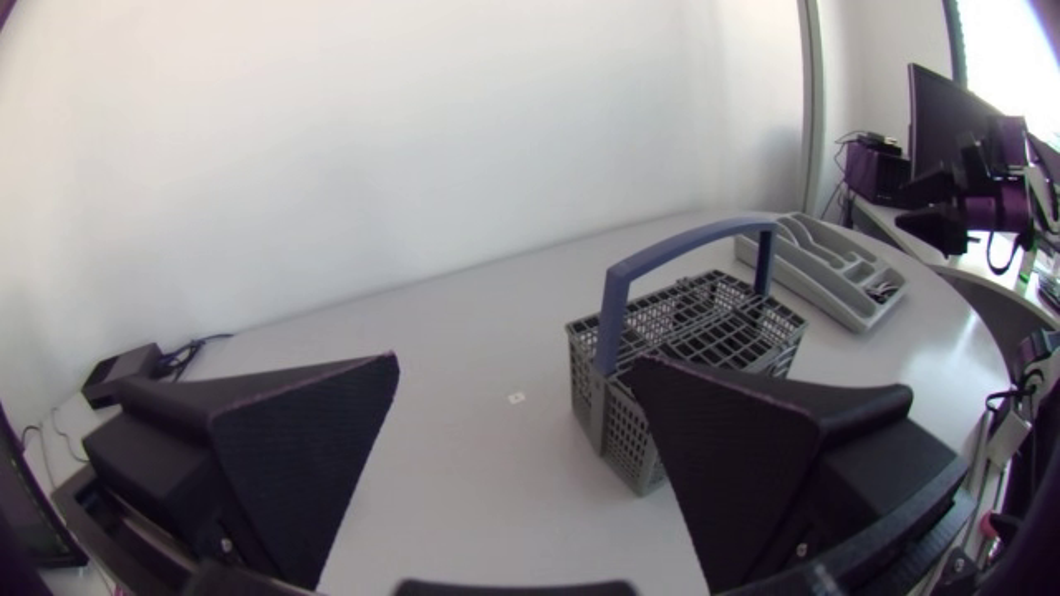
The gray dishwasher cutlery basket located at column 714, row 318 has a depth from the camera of 32 centimeters.
